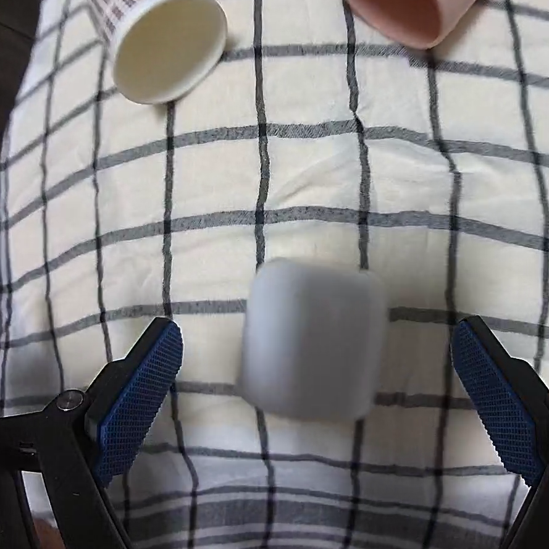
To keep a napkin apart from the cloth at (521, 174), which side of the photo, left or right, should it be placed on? left
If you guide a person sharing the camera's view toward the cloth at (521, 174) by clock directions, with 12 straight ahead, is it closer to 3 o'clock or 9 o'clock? 3 o'clock
